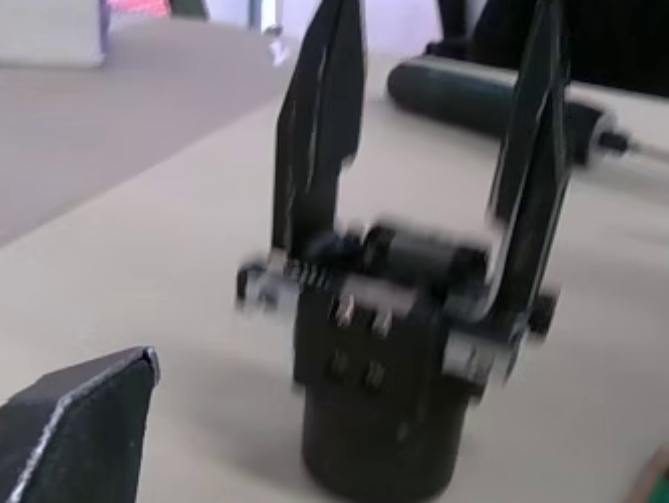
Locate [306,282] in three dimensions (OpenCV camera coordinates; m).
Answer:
(-0.007, 0.008, 0.197)

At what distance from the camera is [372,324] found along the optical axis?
18.6 cm

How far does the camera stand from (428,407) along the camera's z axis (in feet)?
0.641

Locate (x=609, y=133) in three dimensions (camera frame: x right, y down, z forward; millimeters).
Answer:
(179, -76, 518)

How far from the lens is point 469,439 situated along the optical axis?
249mm

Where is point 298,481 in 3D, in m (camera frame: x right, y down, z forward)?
(-0.011, 0.067, 0.229)

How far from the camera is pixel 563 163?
6.94 inches

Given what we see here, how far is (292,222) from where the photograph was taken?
0.202 m

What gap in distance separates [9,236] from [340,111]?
227 millimetres

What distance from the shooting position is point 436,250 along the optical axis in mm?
220

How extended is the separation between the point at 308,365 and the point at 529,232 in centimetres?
6.2

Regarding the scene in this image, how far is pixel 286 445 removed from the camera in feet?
0.794

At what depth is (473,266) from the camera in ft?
0.697

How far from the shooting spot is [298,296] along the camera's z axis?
0.198 m
